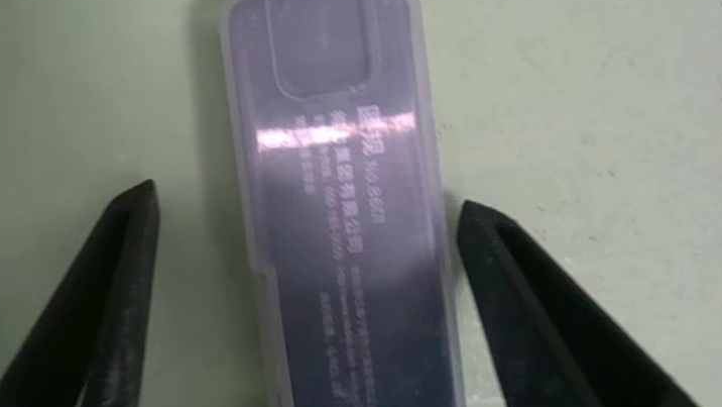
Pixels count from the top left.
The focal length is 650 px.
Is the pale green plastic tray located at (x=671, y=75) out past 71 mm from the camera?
Yes
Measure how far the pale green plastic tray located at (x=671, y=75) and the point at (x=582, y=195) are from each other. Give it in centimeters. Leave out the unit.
2.7
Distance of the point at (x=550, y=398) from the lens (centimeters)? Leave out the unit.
9.4
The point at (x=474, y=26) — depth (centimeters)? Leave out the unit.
12.4
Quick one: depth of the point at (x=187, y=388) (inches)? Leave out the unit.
4.6
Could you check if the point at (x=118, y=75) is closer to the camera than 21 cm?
Yes
